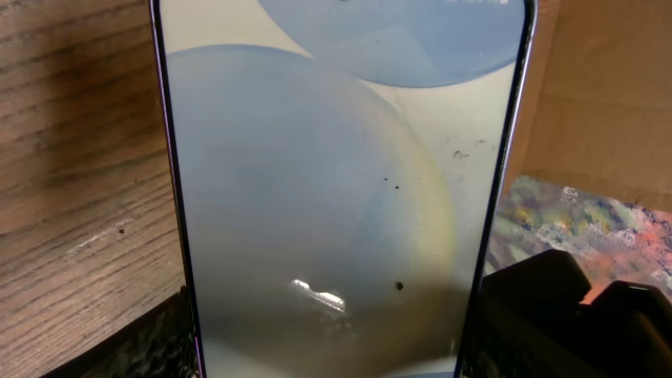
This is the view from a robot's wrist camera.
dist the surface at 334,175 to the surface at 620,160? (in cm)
81.7 centimetres
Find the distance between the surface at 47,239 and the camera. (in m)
0.129 metres
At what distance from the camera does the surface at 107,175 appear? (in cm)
13.9 centimetres
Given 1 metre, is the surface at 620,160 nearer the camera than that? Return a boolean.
true
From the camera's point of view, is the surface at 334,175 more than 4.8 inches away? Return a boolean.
false
